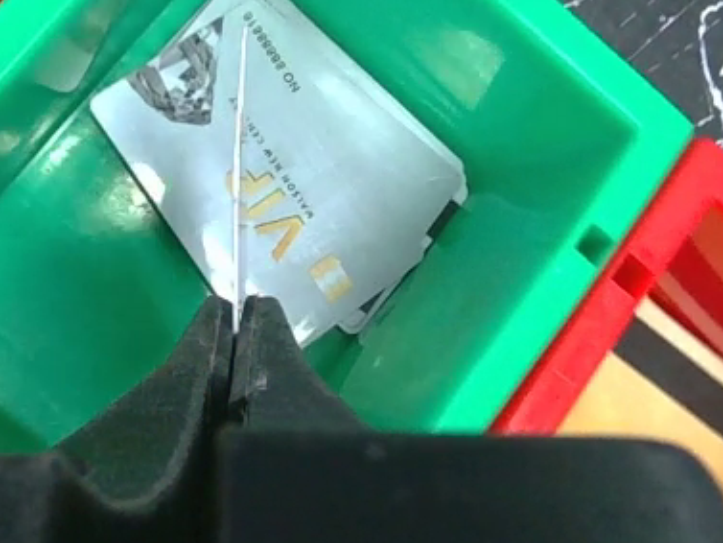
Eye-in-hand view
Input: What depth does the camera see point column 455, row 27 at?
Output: 18 centimeters
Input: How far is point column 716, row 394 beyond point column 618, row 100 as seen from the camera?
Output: 8 centimeters
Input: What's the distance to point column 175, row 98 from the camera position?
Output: 21 centimeters
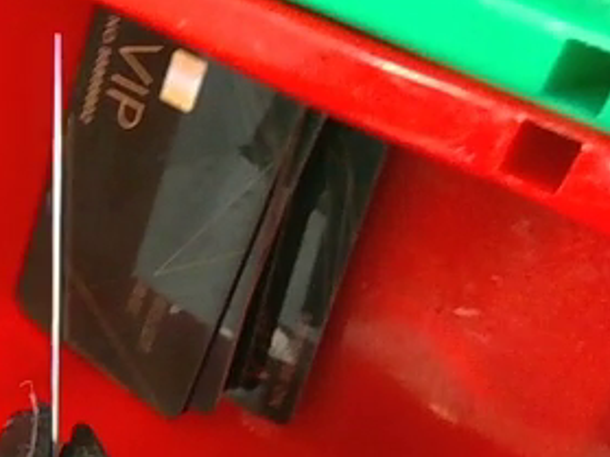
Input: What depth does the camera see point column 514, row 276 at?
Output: 20 centimeters
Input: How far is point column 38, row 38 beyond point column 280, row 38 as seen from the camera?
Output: 7 centimeters
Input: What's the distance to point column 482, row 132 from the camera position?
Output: 12 centimeters
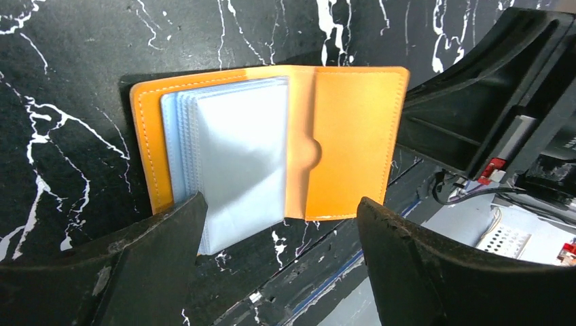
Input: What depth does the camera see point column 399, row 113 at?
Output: 17 centimeters
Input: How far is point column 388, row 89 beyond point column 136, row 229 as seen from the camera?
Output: 7 centimeters
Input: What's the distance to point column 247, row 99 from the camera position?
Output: 14 centimeters
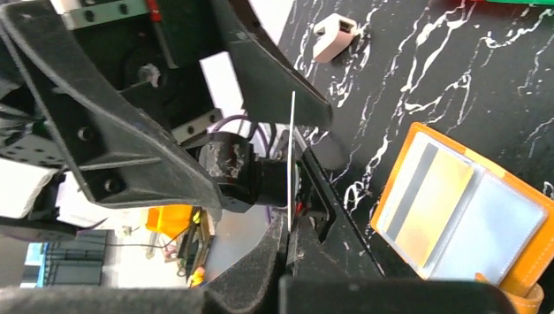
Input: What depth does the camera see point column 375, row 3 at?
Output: 42 centimeters
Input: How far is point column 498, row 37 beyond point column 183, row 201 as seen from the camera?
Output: 7 centimeters
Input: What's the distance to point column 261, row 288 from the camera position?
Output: 8 centimeters
